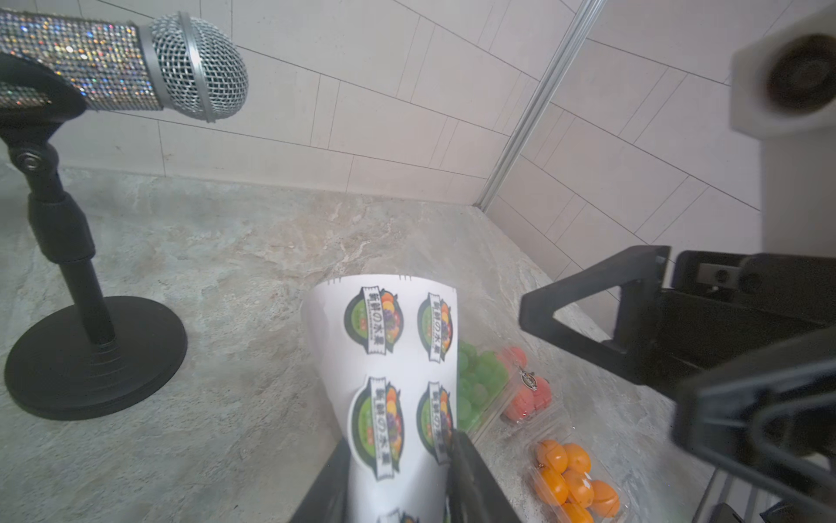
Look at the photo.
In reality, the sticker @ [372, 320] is 0.02 m wide.
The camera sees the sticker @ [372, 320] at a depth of 0.09 m.
